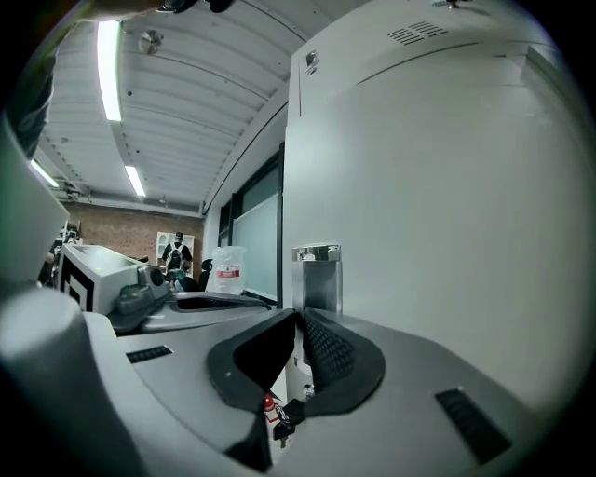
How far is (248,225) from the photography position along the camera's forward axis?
2118 mm

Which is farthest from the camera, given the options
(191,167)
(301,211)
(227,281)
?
(191,167)

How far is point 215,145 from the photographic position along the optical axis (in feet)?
5.61

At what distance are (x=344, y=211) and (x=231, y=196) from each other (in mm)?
3223

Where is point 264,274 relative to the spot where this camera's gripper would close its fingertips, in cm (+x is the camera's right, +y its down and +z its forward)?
(-40.0, 35.5, 156.0)

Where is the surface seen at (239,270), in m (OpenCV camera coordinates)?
(-0.526, 0.267, 1.199)

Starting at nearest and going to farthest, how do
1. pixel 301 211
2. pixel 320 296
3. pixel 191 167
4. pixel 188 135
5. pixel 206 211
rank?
pixel 320 296 → pixel 301 211 → pixel 188 135 → pixel 191 167 → pixel 206 211

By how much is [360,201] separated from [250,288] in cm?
213.1

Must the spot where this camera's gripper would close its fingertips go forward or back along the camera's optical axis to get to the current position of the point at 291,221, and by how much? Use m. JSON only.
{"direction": "forward", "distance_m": 0.048}

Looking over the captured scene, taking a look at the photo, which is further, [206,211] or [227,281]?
[206,211]

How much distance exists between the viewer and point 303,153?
5.94 inches

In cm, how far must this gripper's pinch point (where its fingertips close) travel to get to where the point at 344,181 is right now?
12.0

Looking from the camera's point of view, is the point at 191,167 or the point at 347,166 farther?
the point at 191,167

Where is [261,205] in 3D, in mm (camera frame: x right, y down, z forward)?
(-511, -489, 1870)

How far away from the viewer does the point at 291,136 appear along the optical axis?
172 millimetres

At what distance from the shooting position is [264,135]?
1.37m

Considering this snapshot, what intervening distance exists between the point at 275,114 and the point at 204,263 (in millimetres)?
2077

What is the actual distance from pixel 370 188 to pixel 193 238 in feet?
14.75

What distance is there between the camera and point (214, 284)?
3.655 ft

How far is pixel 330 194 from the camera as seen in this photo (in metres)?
0.13

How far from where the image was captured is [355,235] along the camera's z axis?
0.368 ft

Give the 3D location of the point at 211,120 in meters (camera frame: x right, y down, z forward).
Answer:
(-1.078, -1.501, 1.271)

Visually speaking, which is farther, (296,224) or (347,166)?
(296,224)

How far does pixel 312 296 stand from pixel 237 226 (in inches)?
103.07

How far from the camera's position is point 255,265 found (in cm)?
185.1

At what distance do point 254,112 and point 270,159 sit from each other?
2.111ft

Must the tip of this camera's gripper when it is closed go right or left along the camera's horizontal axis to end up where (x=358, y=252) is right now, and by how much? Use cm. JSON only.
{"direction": "right", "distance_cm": 5.5}
